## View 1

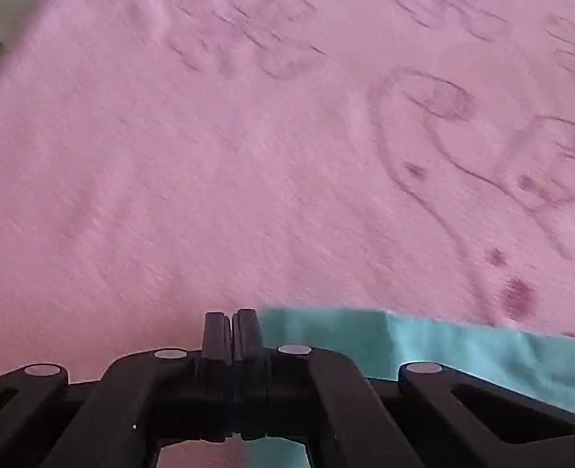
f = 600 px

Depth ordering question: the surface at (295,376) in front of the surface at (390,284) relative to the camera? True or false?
True.
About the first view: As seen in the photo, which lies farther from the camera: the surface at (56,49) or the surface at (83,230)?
surface at (56,49)
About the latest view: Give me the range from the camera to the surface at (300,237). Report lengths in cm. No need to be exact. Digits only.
20
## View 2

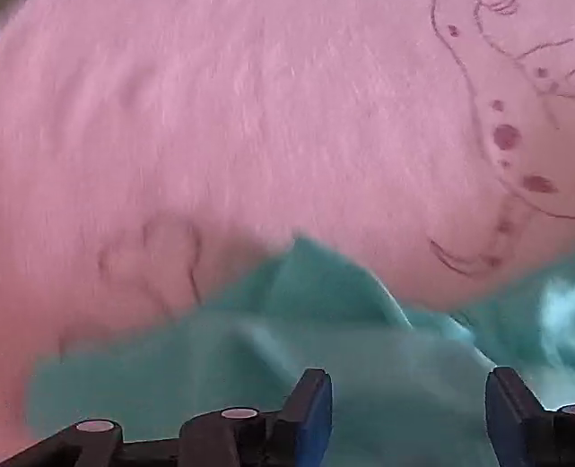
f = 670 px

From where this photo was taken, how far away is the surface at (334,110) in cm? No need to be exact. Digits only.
28
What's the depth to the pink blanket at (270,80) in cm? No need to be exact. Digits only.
28
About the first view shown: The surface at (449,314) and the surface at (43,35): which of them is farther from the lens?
surface at (43,35)
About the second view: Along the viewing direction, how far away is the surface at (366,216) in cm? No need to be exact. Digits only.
26
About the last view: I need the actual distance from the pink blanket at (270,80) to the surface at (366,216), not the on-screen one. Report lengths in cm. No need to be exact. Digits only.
7
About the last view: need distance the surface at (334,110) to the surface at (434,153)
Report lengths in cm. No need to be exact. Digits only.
5
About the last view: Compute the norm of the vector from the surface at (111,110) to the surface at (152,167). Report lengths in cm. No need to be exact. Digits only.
3
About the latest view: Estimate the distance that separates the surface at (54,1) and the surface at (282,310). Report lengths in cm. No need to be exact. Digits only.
17
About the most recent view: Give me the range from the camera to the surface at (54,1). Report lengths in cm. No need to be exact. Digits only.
27
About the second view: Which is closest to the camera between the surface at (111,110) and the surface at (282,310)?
surface at (282,310)
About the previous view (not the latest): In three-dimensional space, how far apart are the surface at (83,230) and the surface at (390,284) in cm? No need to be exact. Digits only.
10
